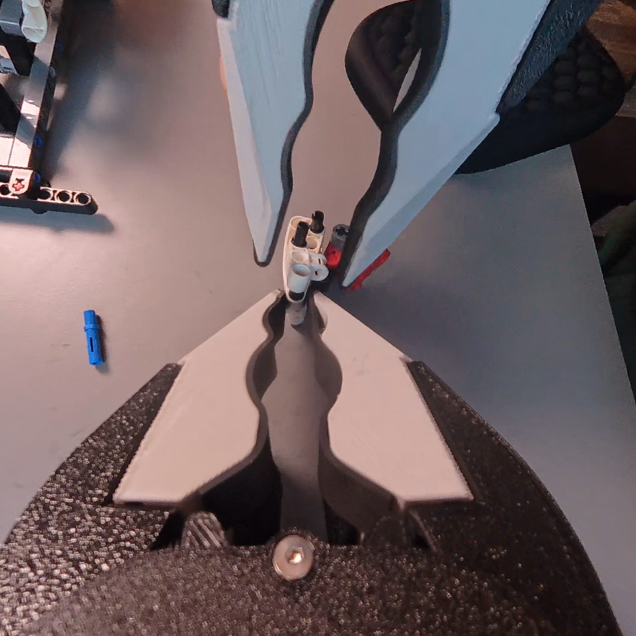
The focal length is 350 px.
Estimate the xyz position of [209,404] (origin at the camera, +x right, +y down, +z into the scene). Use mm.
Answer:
(-26, 21, 81)

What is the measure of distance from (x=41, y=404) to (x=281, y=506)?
0.105 metres

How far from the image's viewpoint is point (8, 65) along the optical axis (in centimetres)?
17.4

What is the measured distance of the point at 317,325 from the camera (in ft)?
0.412

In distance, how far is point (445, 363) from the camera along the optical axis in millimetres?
175

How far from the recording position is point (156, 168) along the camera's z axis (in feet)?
0.608

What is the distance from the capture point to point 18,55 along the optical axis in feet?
0.557

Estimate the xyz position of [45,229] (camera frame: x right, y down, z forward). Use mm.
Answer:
(-128, -41, 163)

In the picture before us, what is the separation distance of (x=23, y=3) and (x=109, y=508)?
0.201 metres

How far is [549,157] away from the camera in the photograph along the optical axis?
24.0 centimetres

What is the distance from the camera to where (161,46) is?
0.709 feet

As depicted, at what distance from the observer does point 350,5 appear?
0.259m

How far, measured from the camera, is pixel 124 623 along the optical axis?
1.67 inches

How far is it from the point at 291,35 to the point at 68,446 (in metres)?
0.155

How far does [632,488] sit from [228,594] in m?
0.204

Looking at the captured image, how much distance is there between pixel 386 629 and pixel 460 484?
30 mm

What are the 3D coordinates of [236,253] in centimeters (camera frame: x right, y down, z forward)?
(-4.1, -3.1, 17.6)
